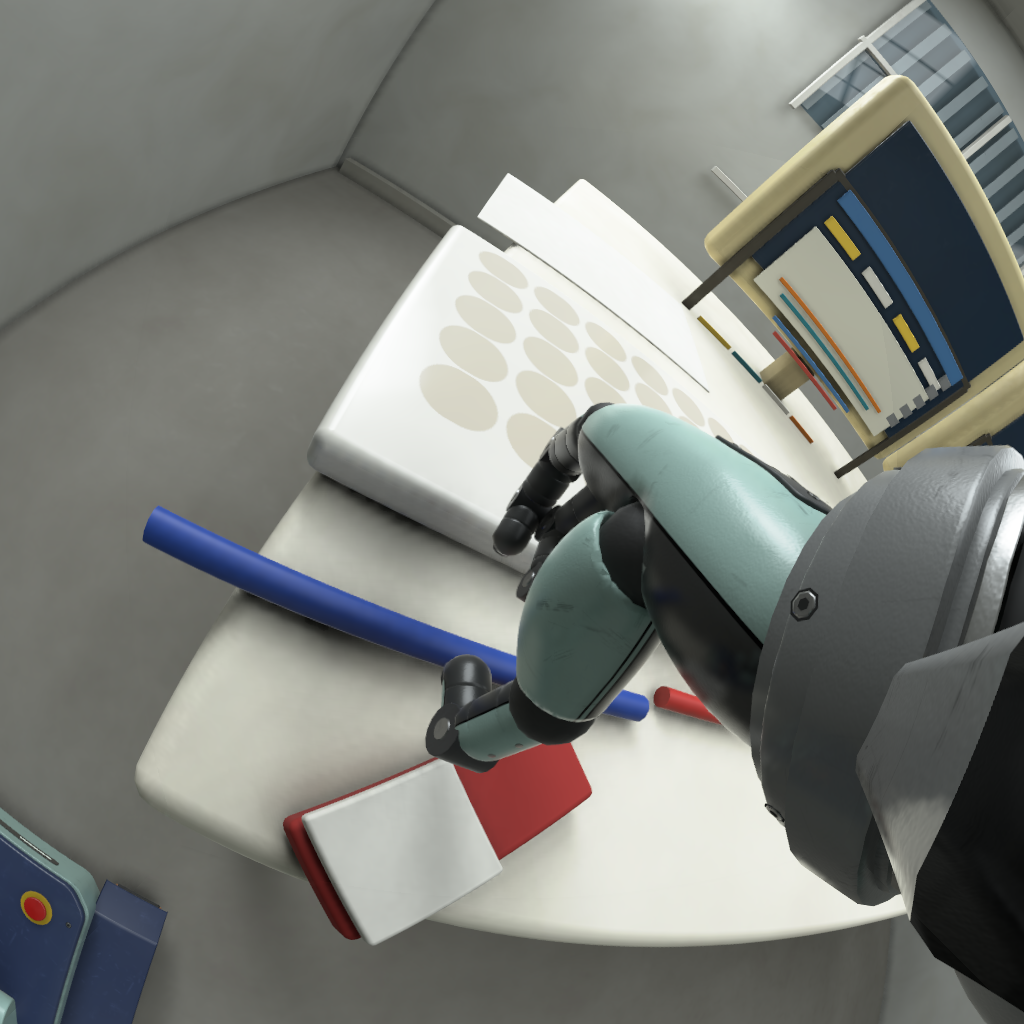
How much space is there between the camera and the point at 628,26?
117.2 cm

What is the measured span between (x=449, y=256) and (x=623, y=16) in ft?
6.270

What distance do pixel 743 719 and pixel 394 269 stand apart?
74.46 inches

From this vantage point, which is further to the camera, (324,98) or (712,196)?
(712,196)

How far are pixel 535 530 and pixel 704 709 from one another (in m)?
0.190

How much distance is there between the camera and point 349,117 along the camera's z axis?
1548 mm

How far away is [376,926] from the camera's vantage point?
116 millimetres

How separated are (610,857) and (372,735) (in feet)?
0.464

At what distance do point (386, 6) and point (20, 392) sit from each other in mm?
1691

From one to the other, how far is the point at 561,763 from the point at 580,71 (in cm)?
217.5

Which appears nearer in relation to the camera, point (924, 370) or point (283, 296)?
point (924, 370)

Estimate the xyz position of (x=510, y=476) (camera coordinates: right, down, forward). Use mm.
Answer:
(-1, -19, 259)

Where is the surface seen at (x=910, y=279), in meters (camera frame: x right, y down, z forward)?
(0.732, -0.427, 0.621)

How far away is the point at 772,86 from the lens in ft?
3.903

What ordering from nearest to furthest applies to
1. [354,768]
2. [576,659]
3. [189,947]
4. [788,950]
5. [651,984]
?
[576,659], [354,768], [189,947], [651,984], [788,950]

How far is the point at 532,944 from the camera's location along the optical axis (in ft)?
2.526

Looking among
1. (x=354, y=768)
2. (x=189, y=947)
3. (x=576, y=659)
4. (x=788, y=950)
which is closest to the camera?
(x=576, y=659)

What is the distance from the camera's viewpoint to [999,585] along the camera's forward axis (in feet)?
0.094

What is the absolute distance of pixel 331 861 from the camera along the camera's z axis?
0.122m

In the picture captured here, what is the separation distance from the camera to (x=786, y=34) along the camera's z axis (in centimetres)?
100.5

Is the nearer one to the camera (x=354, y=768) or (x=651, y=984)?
(x=354, y=768)

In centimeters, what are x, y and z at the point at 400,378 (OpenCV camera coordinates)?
(-5.8, -7.0, 24.7)

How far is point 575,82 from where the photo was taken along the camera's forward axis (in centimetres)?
139.7
